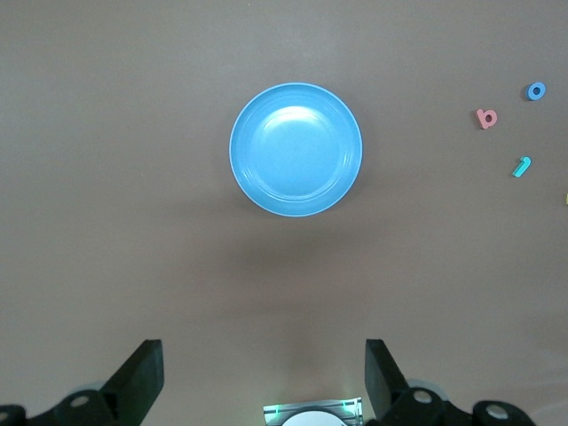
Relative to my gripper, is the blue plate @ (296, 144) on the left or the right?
Looks like right.
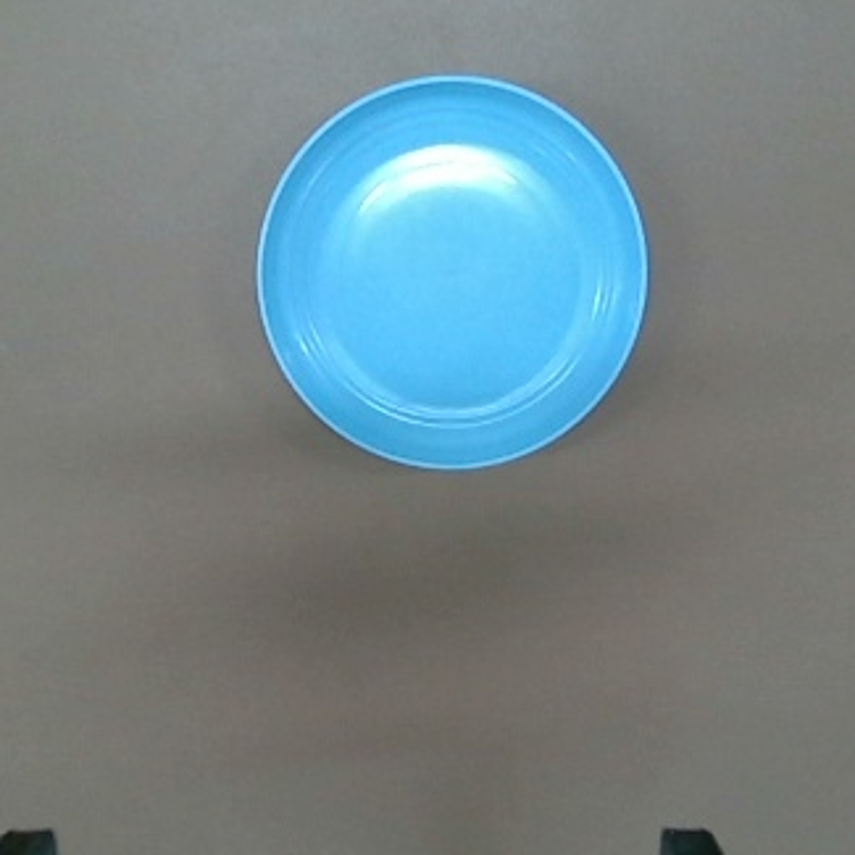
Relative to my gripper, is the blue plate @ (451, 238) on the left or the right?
Looks like right.
